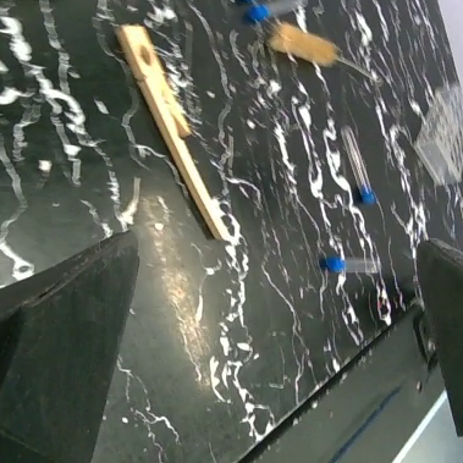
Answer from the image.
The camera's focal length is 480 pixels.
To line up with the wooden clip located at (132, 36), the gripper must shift left.
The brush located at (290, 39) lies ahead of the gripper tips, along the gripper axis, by 0.332 metres.
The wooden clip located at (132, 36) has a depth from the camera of 0.349 metres.
